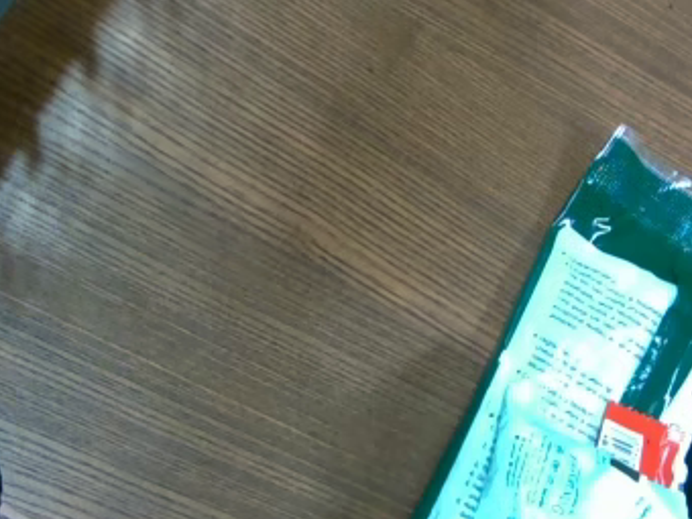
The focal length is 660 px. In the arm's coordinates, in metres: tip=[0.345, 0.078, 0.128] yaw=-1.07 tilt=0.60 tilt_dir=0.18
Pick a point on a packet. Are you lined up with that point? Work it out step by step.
Packet: at (682, 320)
Going straight down, the gripper lands at: (255, 369)
Error right in the image ≈ 0.164 m
Error up in the image ≈ 0.018 m
Image right, in the arm's axes = (cos(yaw), sin(yaw)) = (cos(-1.07), sin(-1.07)) = (0.480, -0.877)
Image up, in the arm's axes = (-sin(yaw), cos(yaw)) = (0.877, 0.480)
Move = error right * image right + error up * image up = 0.164 * (0.480, -0.877) + 0.018 * (0.877, 0.480) = (0.095, -0.135) m
Goal = tip + move = (0.345, 0.078) + (0.095, -0.135) = (0.440, -0.057) m
Length of the move = sqrt(0.095^2 + (-0.135)^2) = 0.165 m
Lined up (within 0.02 m)? 0.165 >= 0.02, so no
